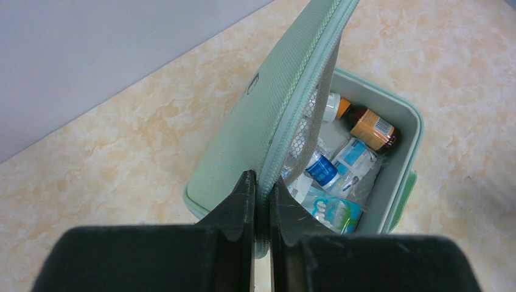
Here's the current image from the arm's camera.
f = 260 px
1. If columns are counted from the image's right edge, is the brown bottle seen at (370, 128)'s column number minus the lid seen at (249, 146)'s positive or negative?
A. positive
B. negative
B
2. If you edit the photo so the brown bottle seen at (370, 128) and the lid seen at (249, 146) trade places, would the lid seen at (249, 146) then be on the right or left of the brown bottle seen at (370, 128)?
A. left
B. right
B
3. If this scene were split into depth-ordered layers for compositing, would the layer for the brown bottle seen at (370, 128) sit above the layer for the lid seen at (249, 146)?
A. no
B. yes
A
